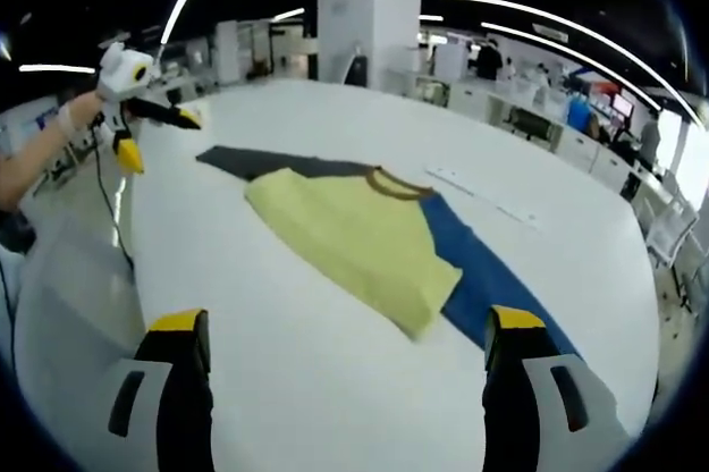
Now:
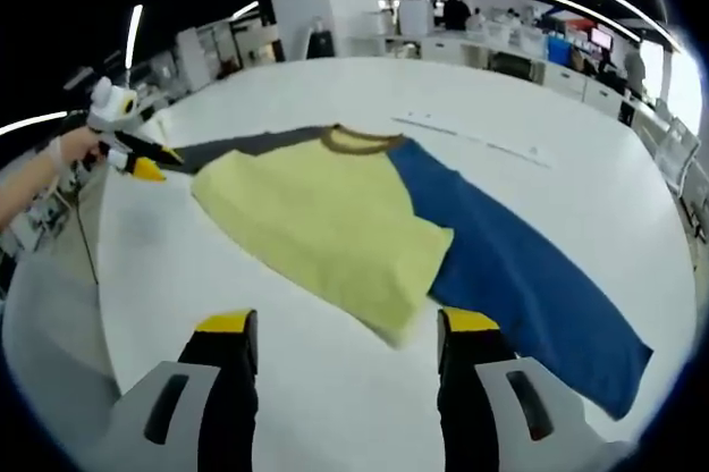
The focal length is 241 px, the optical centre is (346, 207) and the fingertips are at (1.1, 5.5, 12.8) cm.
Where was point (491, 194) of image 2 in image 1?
[493, 249]
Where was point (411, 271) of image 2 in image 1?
[430, 293]
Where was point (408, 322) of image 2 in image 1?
[427, 327]
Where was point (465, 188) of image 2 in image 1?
[475, 243]
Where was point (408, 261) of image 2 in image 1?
[428, 286]
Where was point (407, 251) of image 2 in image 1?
[428, 279]
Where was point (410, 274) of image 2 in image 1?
[429, 294]
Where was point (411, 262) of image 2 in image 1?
[430, 287]
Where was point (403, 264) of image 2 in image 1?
[424, 288]
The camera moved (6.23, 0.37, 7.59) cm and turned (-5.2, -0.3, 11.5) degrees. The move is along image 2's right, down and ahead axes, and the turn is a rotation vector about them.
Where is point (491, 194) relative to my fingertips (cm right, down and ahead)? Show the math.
Match in image 1: (493, 249)
Lens distortion: too large to triangulate
Depth by eye: about 24.1 cm
Right of the camera: about 16.7 cm
Down from the camera: about -1.5 cm
Offset = (right, down, depth) - fingertips = (16.7, -1.5, 24.1) - (1.1, 5.5, 12.8) = (15.6, -7.0, 11.3) cm
Would the fingertips close on that exact spot? no
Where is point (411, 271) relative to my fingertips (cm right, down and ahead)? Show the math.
Match in image 1: (430, 293)
Lens distortion: too large to triangulate
Depth by eye: about 17.4 cm
Right of the camera: about 4.9 cm
Down from the camera: about 4.9 cm
Offset = (right, down, depth) - fingertips = (4.9, 4.9, 17.4) - (1.1, 5.5, 12.8) = (3.8, -0.6, 4.6) cm
Would the fingertips close on that exact spot? no
